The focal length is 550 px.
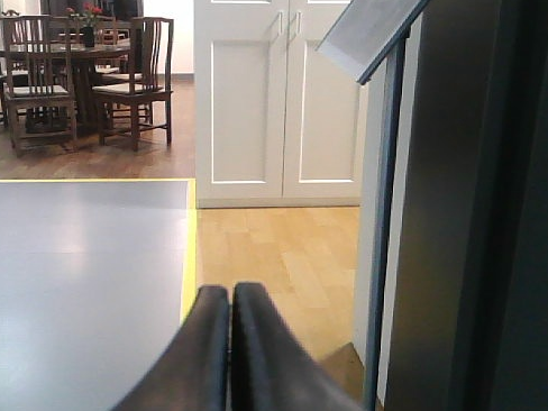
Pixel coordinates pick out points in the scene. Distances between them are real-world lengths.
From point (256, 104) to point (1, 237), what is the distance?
1.303 metres

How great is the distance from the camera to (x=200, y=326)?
0.096 metres

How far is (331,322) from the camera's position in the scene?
181.3 centimetres

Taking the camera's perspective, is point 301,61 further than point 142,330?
Yes

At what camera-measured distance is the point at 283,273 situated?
211.6cm

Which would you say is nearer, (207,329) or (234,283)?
(207,329)

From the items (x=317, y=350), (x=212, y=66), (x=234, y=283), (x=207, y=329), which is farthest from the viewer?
(x=212, y=66)

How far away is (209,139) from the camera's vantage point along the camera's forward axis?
8.578ft

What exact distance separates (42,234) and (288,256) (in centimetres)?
110.2

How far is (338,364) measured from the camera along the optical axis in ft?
5.354

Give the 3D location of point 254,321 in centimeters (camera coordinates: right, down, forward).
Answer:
(-0.4, 2.1, 9.9)

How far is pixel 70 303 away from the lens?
6.182ft

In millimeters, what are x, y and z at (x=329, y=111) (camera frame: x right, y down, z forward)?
(265, -449, 2647)

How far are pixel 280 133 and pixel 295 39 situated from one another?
43.7 centimetres

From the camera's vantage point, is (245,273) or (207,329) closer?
(207,329)

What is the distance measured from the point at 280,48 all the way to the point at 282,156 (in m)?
0.510

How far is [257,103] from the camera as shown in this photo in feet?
8.508

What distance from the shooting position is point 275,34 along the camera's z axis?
2491mm

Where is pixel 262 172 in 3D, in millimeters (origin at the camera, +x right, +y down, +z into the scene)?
(-58, -162, 2700)

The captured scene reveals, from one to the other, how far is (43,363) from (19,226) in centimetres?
106.0

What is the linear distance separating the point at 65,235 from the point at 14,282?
0.428 meters

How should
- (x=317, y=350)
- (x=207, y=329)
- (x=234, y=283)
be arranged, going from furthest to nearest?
1. (x=234, y=283)
2. (x=317, y=350)
3. (x=207, y=329)

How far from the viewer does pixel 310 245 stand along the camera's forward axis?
91.85 inches
